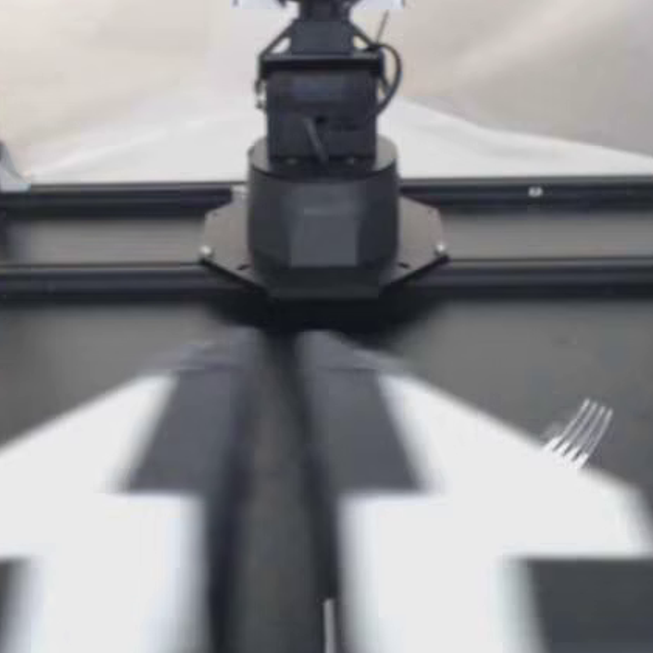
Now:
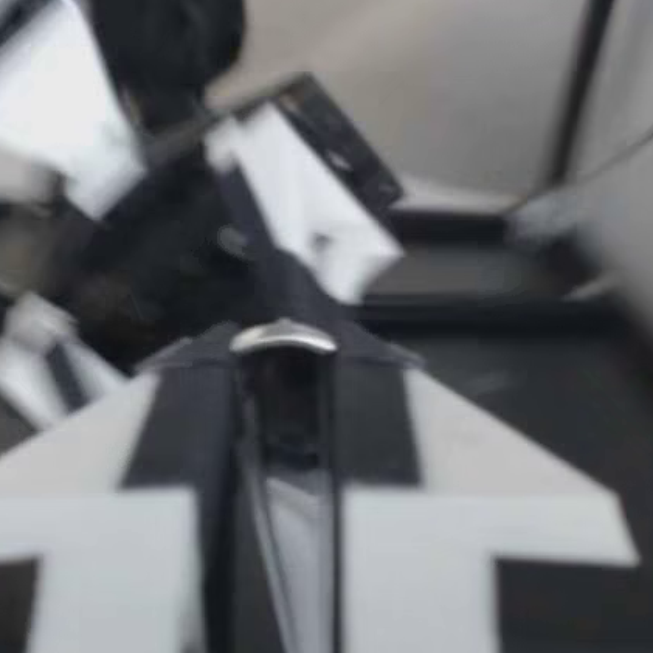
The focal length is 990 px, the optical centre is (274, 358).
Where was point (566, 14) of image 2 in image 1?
out of view
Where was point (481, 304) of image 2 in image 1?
out of view
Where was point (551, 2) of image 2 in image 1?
out of view
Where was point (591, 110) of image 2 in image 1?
out of view
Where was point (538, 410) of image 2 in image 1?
out of view
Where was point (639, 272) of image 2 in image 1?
out of view
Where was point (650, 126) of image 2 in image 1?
out of view
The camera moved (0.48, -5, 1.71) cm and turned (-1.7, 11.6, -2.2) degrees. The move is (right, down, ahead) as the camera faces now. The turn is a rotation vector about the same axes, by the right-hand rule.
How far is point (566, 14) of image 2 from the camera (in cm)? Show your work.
In image 1: out of view, so can't triangulate
Estimated depth ≈ 107.8 cm
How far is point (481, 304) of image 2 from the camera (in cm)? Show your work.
In image 1: out of view, so can't triangulate
Estimated depth ≈ 86.7 cm
